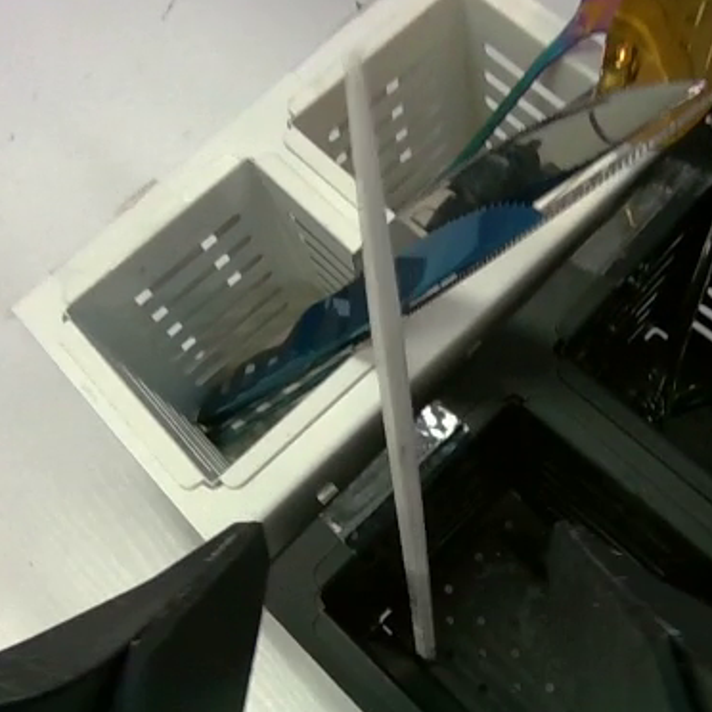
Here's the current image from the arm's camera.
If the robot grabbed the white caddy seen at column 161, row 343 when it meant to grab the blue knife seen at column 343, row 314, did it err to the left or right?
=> left
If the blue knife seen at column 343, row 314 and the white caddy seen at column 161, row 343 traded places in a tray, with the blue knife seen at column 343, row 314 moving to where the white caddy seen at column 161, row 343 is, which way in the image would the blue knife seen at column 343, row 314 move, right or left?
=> left
